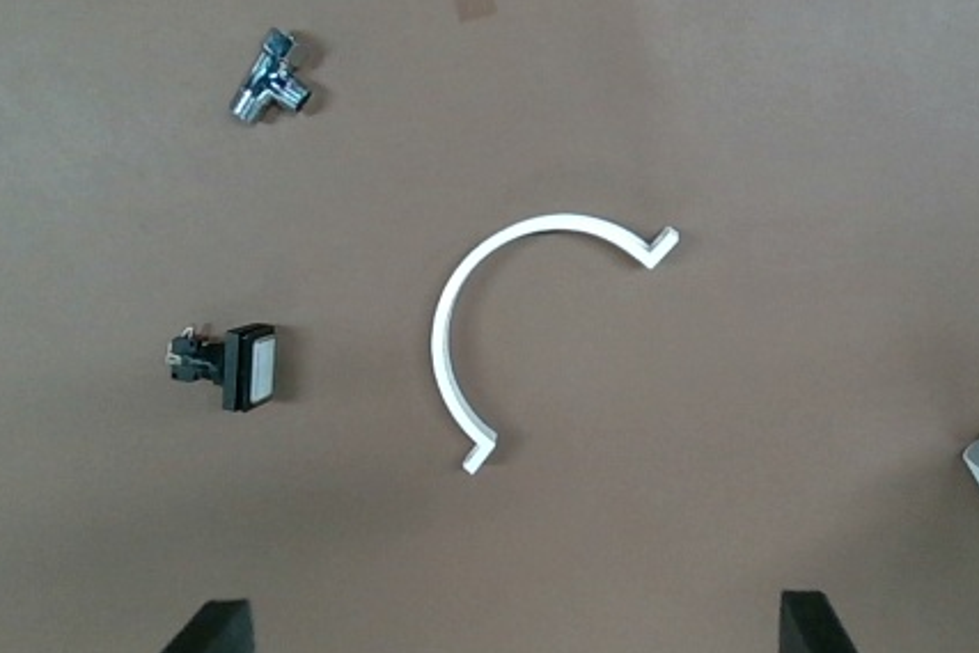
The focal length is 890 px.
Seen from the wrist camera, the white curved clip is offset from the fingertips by five centimetres to the right.
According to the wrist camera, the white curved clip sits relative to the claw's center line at four centimetres up.
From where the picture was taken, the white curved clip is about fifty-five centimetres away.
